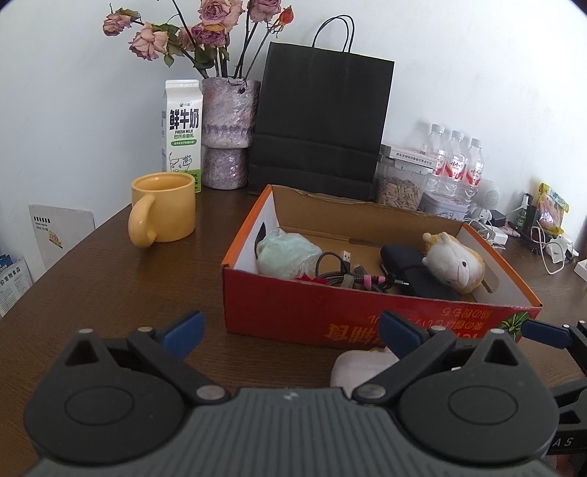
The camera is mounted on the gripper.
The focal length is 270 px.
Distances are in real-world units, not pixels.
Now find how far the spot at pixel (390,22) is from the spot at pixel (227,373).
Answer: I'd say 74.5 centimetres.
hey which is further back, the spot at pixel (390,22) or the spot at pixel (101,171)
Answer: The spot at pixel (101,171) sits farther back.
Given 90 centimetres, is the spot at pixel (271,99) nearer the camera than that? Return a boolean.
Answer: True
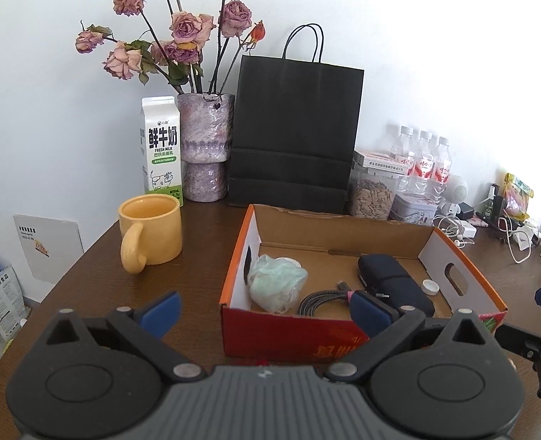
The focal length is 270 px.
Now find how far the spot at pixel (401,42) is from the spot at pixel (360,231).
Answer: I'd say 52.3 centimetres.
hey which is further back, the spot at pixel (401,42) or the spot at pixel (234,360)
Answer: The spot at pixel (401,42) sits farther back.
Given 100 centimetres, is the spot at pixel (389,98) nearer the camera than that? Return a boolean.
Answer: True
